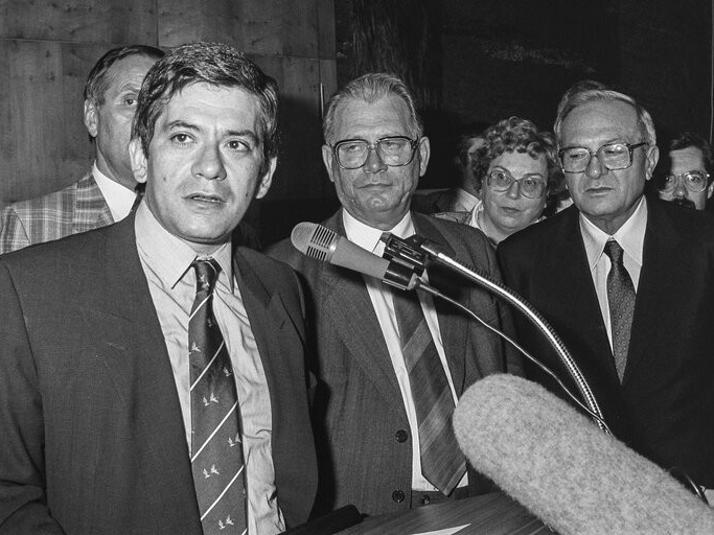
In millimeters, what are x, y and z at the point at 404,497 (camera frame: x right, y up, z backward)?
(126, -618, -2059)

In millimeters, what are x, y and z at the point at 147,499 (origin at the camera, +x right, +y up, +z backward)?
(-372, -414, -1376)

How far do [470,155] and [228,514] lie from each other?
8.10ft

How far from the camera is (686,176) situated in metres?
3.68

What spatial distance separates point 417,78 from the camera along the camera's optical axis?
6.03 meters

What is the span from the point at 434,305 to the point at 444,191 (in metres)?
2.91

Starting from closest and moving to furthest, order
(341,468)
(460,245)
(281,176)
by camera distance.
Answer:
(341,468) → (460,245) → (281,176)

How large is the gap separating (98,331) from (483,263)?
1.37 m

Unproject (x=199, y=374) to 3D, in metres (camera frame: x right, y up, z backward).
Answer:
(-0.30, -0.21, -1.49)

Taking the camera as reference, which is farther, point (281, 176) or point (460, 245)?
point (281, 176)

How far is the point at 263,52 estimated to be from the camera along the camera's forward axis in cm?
551

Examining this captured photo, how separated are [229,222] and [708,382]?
1581mm

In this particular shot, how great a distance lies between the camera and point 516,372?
2.41 meters

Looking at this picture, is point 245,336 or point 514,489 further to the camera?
point 245,336

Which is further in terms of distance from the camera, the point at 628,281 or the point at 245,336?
the point at 628,281

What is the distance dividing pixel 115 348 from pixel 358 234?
1.10 metres

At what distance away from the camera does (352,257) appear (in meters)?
1.28

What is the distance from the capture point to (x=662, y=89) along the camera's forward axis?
26.1 ft

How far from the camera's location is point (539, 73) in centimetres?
702

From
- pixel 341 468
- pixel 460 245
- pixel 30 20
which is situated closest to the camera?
pixel 341 468

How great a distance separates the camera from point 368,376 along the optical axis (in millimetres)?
2115

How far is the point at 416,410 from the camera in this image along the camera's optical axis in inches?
82.8

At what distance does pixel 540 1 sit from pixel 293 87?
2.83 metres
